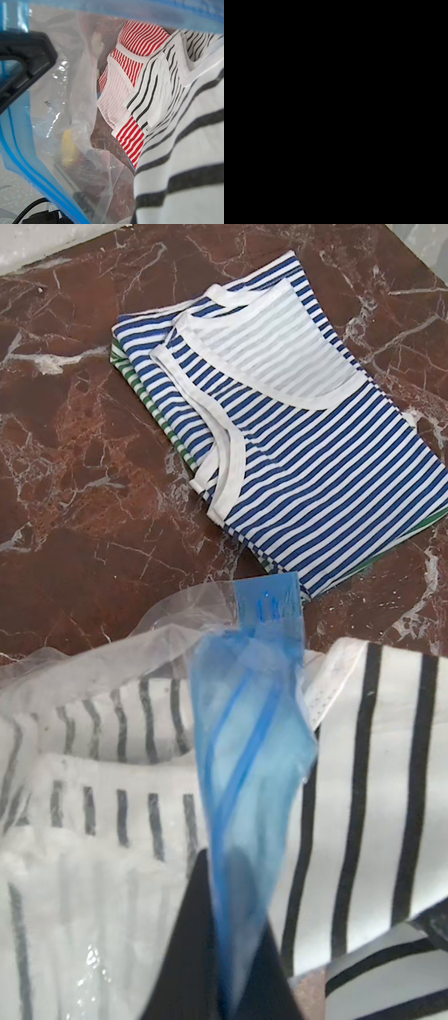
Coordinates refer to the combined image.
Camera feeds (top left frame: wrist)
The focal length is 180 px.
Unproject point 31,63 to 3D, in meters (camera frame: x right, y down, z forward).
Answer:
(-0.040, -0.024, 0.103)

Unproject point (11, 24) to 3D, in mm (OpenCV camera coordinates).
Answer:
(-45, -38, 93)

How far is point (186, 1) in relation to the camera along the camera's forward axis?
71mm

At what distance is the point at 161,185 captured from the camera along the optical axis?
0.237 feet

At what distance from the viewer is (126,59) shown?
1.176ft

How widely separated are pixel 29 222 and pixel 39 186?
32.0 cm

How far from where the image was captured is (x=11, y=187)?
2.324 ft

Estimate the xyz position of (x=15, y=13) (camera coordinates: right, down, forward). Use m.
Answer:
(-0.042, -0.042, 0.089)

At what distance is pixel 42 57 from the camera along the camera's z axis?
4.00 inches

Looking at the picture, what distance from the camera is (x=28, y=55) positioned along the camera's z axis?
0.327 feet

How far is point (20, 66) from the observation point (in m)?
0.103

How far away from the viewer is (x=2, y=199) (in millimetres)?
704

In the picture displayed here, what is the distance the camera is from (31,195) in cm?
74.2
